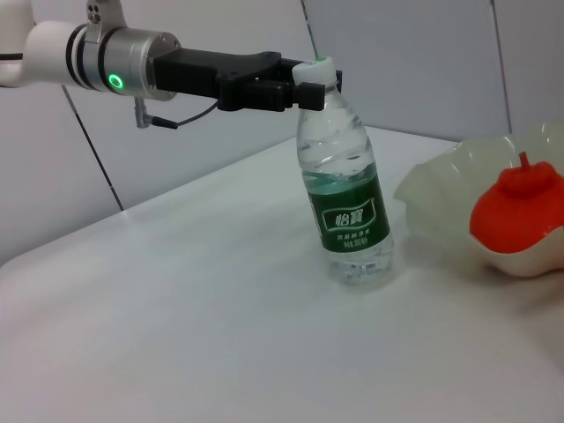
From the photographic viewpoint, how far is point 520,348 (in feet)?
1.126

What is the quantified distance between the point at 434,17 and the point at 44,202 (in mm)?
607

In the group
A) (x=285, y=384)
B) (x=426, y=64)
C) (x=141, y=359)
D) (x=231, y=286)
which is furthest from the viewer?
(x=426, y=64)

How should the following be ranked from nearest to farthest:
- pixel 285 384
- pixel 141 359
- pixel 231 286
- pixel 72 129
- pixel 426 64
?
pixel 285 384
pixel 141 359
pixel 231 286
pixel 426 64
pixel 72 129

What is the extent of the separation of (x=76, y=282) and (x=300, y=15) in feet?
1.803

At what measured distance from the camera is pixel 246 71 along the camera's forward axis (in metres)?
0.391

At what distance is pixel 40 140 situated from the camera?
0.790 m

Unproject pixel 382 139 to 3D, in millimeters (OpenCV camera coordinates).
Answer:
(140, -108, 794)

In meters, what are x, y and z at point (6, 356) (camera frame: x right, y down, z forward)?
(-0.278, 0.143, 0.533)

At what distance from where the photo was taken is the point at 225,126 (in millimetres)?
896

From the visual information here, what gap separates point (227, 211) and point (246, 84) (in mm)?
345

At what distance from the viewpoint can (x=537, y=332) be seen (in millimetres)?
351

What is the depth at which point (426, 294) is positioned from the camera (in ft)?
1.386

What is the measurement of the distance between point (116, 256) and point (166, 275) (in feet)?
0.415

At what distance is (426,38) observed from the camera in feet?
2.173

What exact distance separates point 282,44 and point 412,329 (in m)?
0.627

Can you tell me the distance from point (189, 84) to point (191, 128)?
1.554 feet

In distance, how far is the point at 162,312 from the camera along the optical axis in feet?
1.706

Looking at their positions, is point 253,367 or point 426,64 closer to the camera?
point 253,367

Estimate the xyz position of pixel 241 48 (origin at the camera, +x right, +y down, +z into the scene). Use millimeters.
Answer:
(-74, -265, 865)

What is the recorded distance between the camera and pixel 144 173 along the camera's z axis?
865 millimetres

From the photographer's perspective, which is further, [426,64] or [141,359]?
[426,64]
